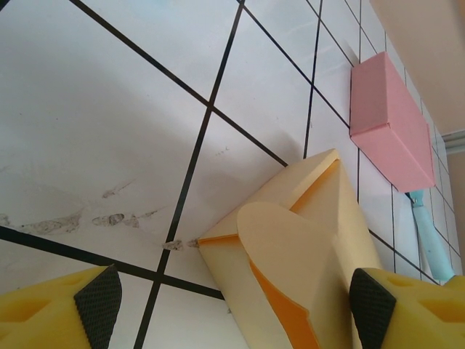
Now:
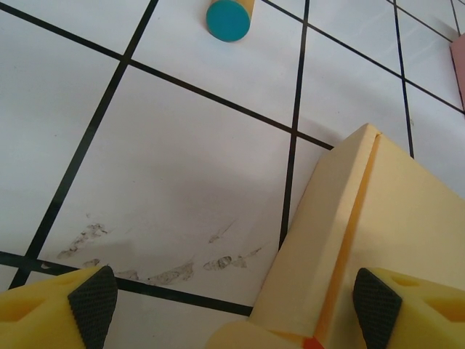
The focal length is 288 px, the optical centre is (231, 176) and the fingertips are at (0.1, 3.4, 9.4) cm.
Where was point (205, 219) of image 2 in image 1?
[103, 173]
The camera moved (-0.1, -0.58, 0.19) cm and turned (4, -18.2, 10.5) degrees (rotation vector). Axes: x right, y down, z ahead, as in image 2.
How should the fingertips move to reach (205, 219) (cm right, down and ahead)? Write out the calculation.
Same point in image 1: (103, 173)
Lens distortion: small
Without the rotation = (103, 173) rotated by (-4, 18.2, -10.5) degrees = (204, 206)
Shift in y = 206 - 219 = -13 px
Pixels from centre = 206 - 176 = 30 px
Depth = (focal length * move down - pixels from centre * move ahead) / shift = (288 * (-0.58) - 30 * 0.19) / (-13) = (-167.04 - 5.7) / (-13) = -172.74 / (-13) = 13.3 cm
Right of the camera = (x - centre x) * depth / focal length = (205 - 231) * 13.3 / 288 = -1.2 cm
Down from the camera = (y - centre y) * depth / focal length = (219 - 176) * 13.3 / 288 = 2.0 cm
Offset = (right, down, depth) - fingertips = (-1.2, 2.0, 13.3) - (0.1, 3.4, 9.4) = (-1.3, -1.4, 3.9) cm
Between the fingers? no
